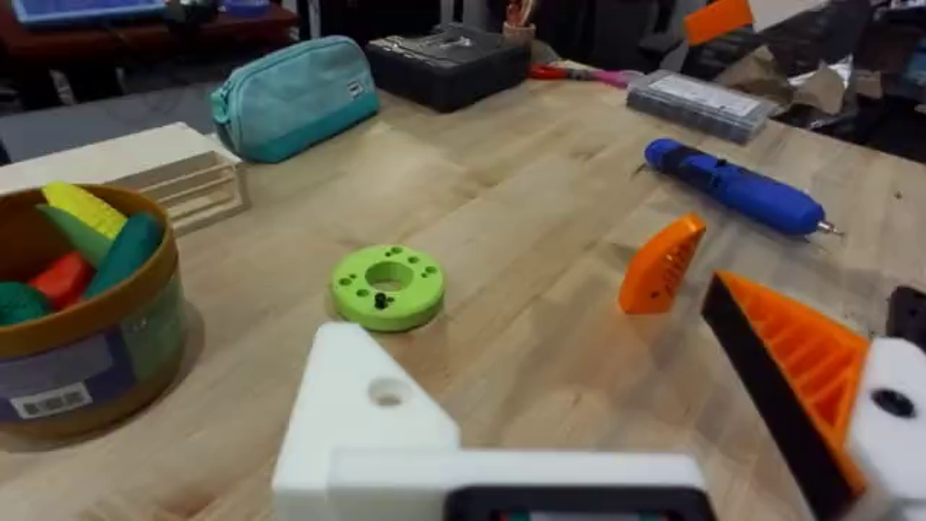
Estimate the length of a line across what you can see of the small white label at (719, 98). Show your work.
Actual size ~ 14.8 cm
Edge pixels: (659, 80), (753, 109)
Apparent size = sqrt((753 - 659)**2 + (109 - 80)**2) = 98 px
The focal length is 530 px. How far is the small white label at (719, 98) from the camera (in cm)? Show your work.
Depth = focal length * actual size / apparent size = 530 * 14.8 / 98 = 80.0 cm
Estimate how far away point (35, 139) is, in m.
1.18
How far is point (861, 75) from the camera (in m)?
1.53
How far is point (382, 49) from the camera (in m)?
0.76
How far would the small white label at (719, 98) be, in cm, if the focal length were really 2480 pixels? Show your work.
Depth = focal length * actual size / apparent size = 2480 * 14.8 / 98 = 374.5 cm
